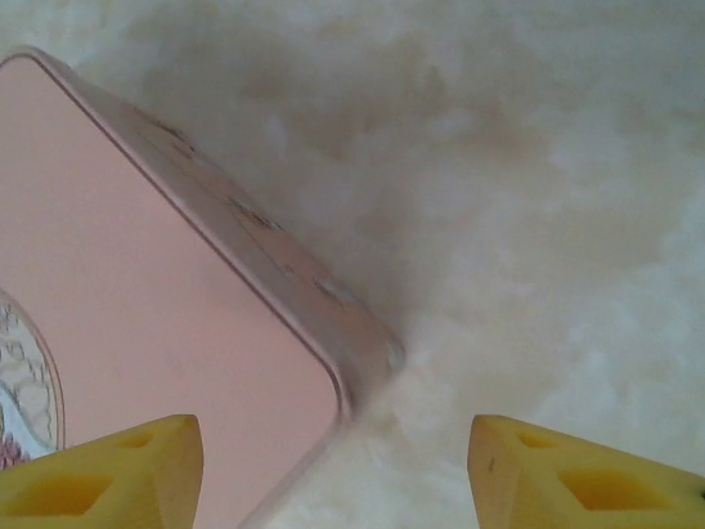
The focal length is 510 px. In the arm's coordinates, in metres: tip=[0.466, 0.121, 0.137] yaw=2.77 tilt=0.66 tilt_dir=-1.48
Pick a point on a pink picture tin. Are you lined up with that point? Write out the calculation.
Pink picture tin: pixel (109, 290)
Going straight down, the gripper lands at: (430, 370)
Gap right in the picture ≈ -0.086 m
Gap up in the picture ≈ 0.031 m
Picture right, in the arm's axes = (cos(yaw), sin(yaw)) = (cos(2.77), sin(2.77)) = (-0.932, 0.363)
Picture up, in the arm's axes = (-sin(yaw), cos(yaw)) = (-0.363, -0.932)
Move = gap right × picture right + gap up × picture up = -0.086 × (-0.932, 0.363) + 0.031 × (-0.363, -0.932) = (0.069, -0.060) m
Goal = tip + move = (0.466, 0.121) + (0.069, -0.060) = (0.535, 0.061) m
Distance to move = √(0.069² + (-0.060)²) = 0.091 m
Lined up (within 0.02 m)? 0.091 ≥ 0.02, so no
